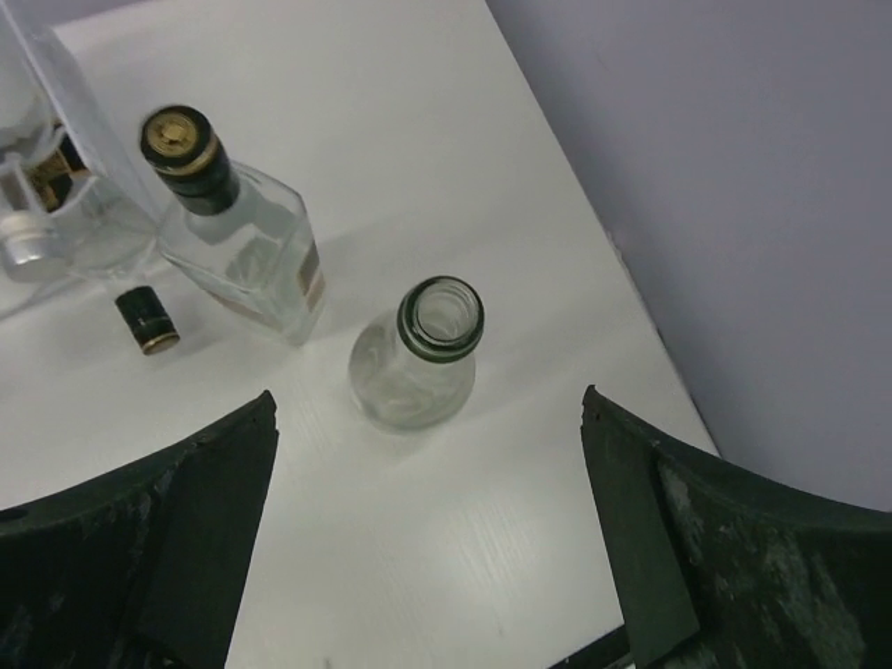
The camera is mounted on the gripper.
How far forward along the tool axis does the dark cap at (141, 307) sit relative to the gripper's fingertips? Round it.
Roughly 20 centimetres.
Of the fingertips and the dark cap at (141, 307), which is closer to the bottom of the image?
The fingertips.
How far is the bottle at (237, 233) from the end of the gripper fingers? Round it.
Roughly 18 centimetres.
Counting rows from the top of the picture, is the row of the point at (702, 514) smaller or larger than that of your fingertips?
Larger.
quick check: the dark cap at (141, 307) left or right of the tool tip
Left.
